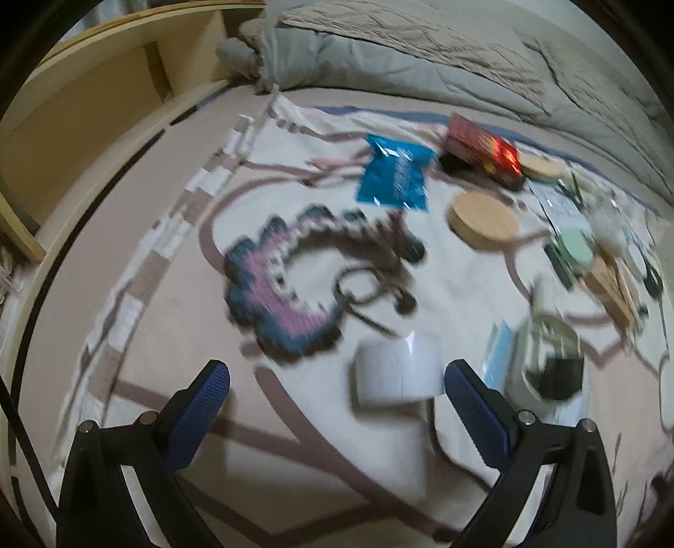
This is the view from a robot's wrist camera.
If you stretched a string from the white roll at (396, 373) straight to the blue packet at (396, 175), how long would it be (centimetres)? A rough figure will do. The white roll at (396, 373) and the blue packet at (396, 175) are 16 centimetres apart.
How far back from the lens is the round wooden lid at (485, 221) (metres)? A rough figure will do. Measured from the camera, the round wooden lid at (485, 221) is 0.19 metres away.
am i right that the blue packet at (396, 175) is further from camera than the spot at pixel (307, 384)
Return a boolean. true
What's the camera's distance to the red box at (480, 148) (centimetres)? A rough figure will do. Measured from the camera, the red box at (480, 148) is 20 centimetres away.
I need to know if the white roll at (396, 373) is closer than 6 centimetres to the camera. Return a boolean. false
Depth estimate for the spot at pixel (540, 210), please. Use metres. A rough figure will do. From the lens, the spot at pixel (540, 210) is about 0.21 metres away.
